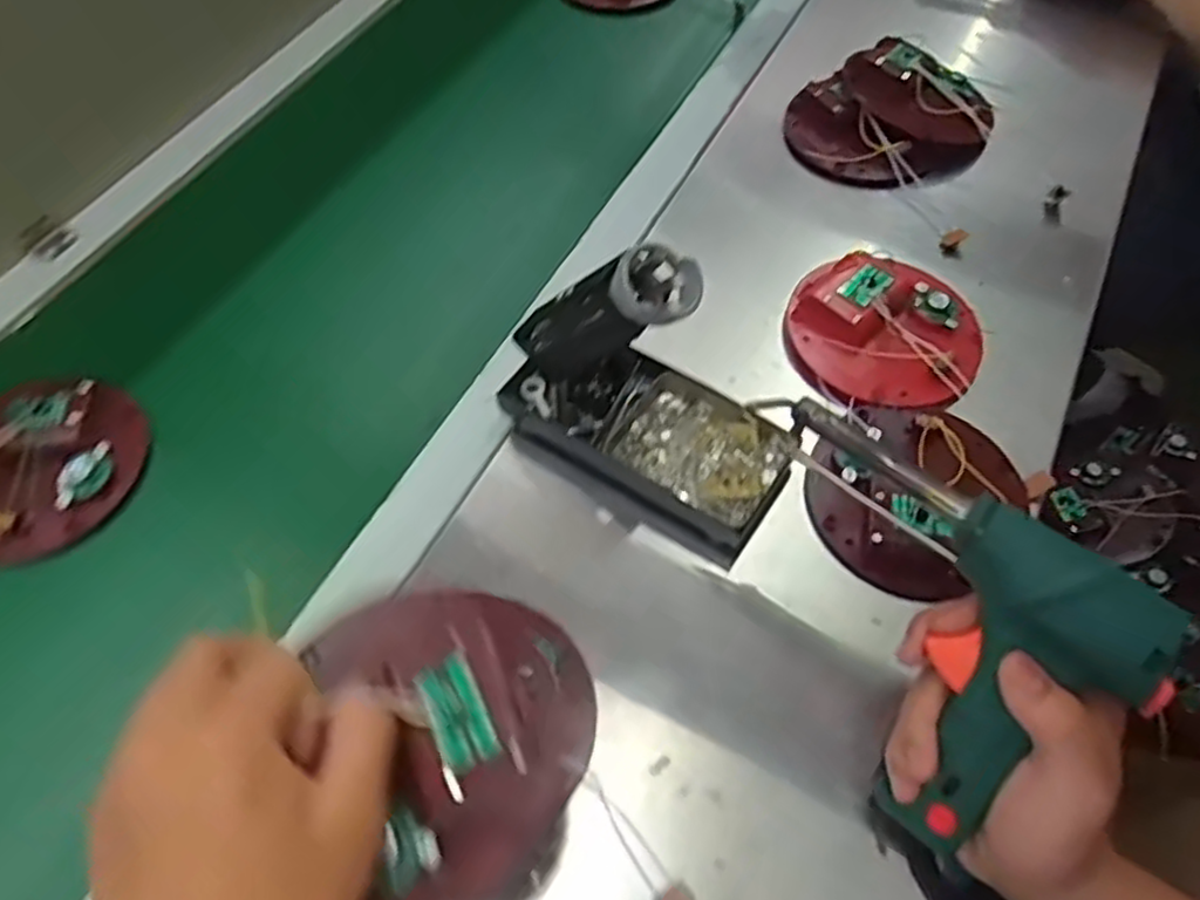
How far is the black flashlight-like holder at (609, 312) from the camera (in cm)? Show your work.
Edges: (525, 354), (696, 260)
Real size ≈ 10.2 cm
Apparent size = √((696 - 525)² + (354 - 260)²) = 195 px
Focal length ≈ 830 px
Distance = focal length · real size / apparent size = 830 · 10.2 / 195 = 43.4 cm
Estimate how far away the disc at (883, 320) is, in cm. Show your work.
Edges: (781, 330), (982, 330)
Real size ≈ 12.8 cm
Apparent size = 982 - 781 = 201 px
Distance = focal length · real size / apparent size = 830 · 12.8 / 201 = 52.9 cm
